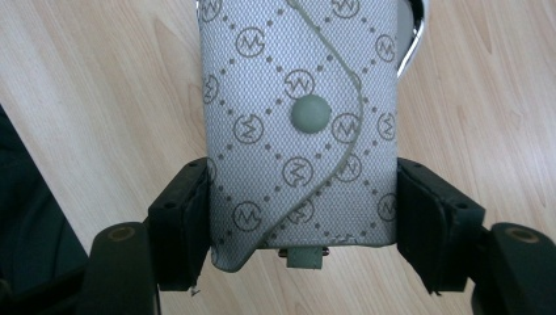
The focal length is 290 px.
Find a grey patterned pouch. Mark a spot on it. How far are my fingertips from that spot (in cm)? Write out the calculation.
Where the fingertips would meet: at (299, 179), depth: about 11.2 cm
Grey patterned pouch: at (299, 125), depth: about 7.0 cm
Ahead = object depth - fingertip depth = 7.0 - 11.2 = -4.2 cm
Right of the fingertips: about -0.3 cm
Down from the fingertips: about -1.6 cm
Total distance = sqrt(ahead^2 + right^2 + down^2) = sqrt((-4.2)^2 + (-0.3)^2 + (-1.6)^2) = 4.5 cm
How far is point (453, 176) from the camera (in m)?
0.280
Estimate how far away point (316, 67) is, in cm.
7.1
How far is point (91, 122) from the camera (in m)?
0.219
